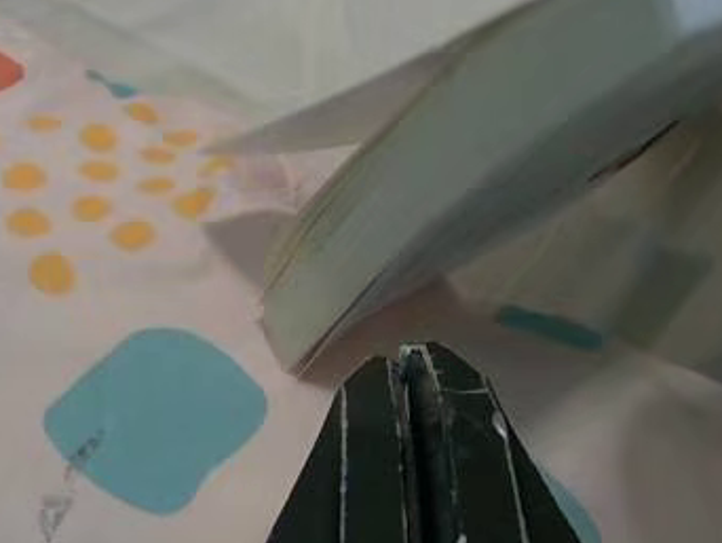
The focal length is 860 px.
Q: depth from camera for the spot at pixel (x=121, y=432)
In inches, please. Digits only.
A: 9.0
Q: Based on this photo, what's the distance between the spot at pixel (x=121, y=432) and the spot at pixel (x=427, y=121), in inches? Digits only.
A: 4.8
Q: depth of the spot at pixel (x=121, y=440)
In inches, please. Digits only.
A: 8.9
